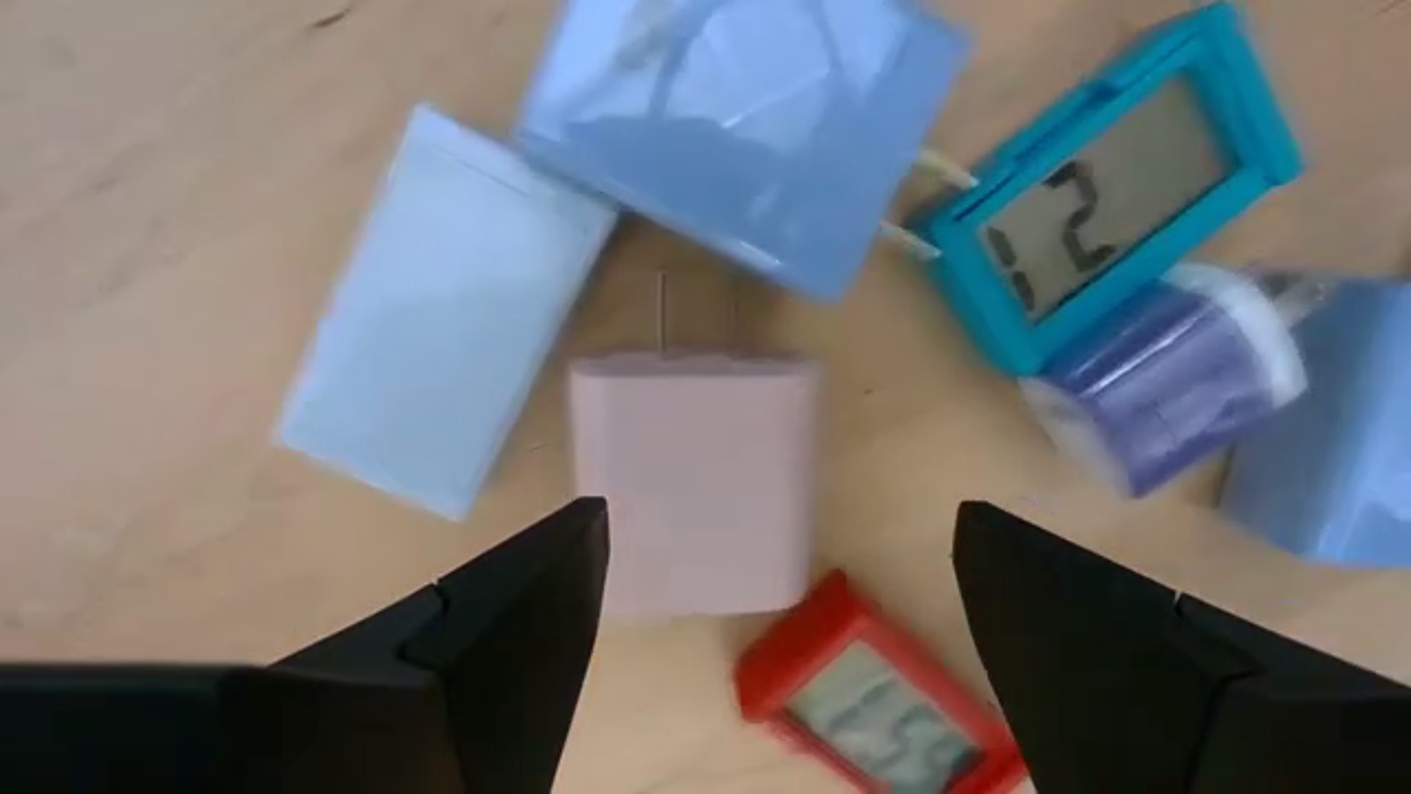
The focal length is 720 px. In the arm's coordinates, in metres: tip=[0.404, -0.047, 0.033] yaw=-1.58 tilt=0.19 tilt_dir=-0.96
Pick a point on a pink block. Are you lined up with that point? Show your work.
Pink block: pixel (695, 486)
Spot straight below the gripper: (752, 485)
Gap right in the picture ≈ -0.010 m
Gap up in the picture ≈ 0.000 m
Picture right, in the arm's axes = (cos(yaw), sin(yaw)) = (cos(-1.58), sin(-1.58)) = (-0.009, -1.000)
Picture up, in the arm's axes = (-sin(yaw), cos(yaw)) = (1.000, -0.009)
Move = gap right × picture right + gap up × picture up = -0.010 × (-0.009, -1.000) + 0.000 × (1.000, -0.009) = (0.000, 0.010) m
Target = tip + move = (0.404, -0.047) + (0.000, 0.010) = (0.404, -0.037) m
Length of the move = √(0.000² + 0.010²) = 0.010 m
Lined up (within 0.02 m)? 0.010 < 0.02, so yes
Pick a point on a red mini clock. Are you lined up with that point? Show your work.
Red mini clock: pixel (871, 704)
Spot straight below the gripper: (752, 485)
Gap right in the picture ≈ 0.033 m
Gap up in the picture ≈ -0.062 m
Picture right, in the arm's axes = (cos(yaw), sin(yaw)) = (cos(-1.58), sin(-1.58)) = (-0.009, -1.000)
Picture up, in the arm's axes = (-sin(yaw), cos(yaw)) = (1.000, -0.009)
Move = gap right × picture right + gap up × picture up = 0.033 × (-0.009, -1.000) + (-0.062) × (1.000, -0.009) = (-0.062, -0.032) m
Target = tip + move = (0.404, -0.047) + (-0.062, -0.032) = (0.342, -0.079) m
Length of the move = √((-0.062)² + (-0.032)²) = 0.070 m
Lined up (within 0.02 m)? 0.070 ≥ 0.02, so no
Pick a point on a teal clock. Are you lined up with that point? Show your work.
Teal clock: pixel (1103, 186)
Spot straight below the gripper: (752, 485)
Gap right in the picture ≈ 0.073 m
Gap up in the picture ≈ 0.053 m
Picture right, in the arm's axes = (cos(yaw), sin(yaw)) = (cos(-1.58), sin(-1.58)) = (-0.009, -1.000)
Picture up, in the arm's axes = (-sin(yaw), cos(yaw)) = (1.000, -0.009)
Move = gap right × picture right + gap up × picture up = 0.073 × (-0.009, -1.000) + 0.053 × (1.000, -0.009) = (0.052, -0.073) m
Target = tip + move = (0.404, -0.047) + (0.052, -0.073) = (0.456, -0.120) m
Length of the move = √(0.052² + (-0.073)²) = 0.090 m
Lined up (within 0.02 m)? 0.090 ≥ 0.02, so no
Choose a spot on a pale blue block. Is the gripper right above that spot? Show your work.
Pale blue block: pixel (444, 312)
Spot straight below the gripper: (752, 485)
Gap right in the picture ≈ -0.052 m
Gap up in the picture ≈ 0.032 m
Picture right, in the arm's axes = (cos(yaw), sin(yaw)) = (cos(-1.58), sin(-1.58)) = (-0.009, -1.000)
Picture up, in the arm's axes = (-sin(yaw), cos(yaw)) = (1.000, -0.009)
Move = gap right × picture right + gap up × picture up = -0.052 × (-0.009, -1.000) + 0.032 × (1.000, -0.009) = (0.032, 0.052) m
Target = tip + move = (0.404, -0.047) + (0.032, 0.052) = (0.436, 0.005) m
Length of the move = √(0.032² + 0.052²) = 0.061 m
Lined up (within 0.02 m)? 0.061 ≥ 0.02, so no
